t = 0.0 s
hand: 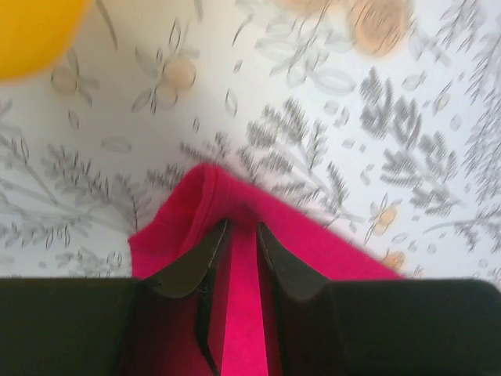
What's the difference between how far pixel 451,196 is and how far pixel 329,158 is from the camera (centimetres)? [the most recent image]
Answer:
3.0 cm
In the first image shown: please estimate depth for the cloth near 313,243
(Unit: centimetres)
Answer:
17.5 cm
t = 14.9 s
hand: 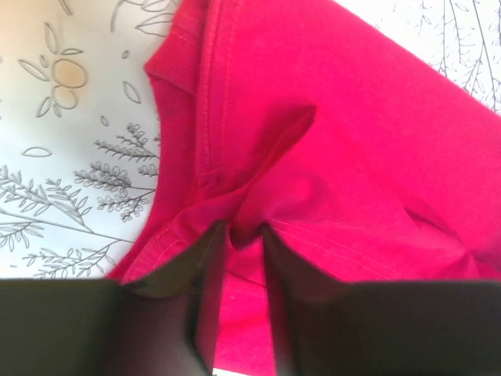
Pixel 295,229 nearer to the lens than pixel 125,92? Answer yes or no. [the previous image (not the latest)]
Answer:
no
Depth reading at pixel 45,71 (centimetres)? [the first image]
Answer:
11.0 cm
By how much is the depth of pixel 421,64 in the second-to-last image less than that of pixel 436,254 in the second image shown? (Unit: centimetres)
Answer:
4.5 cm
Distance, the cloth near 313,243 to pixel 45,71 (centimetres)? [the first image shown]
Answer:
14.8 cm
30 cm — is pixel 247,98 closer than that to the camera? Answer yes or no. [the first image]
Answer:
yes
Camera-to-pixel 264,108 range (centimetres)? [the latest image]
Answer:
13.3 cm
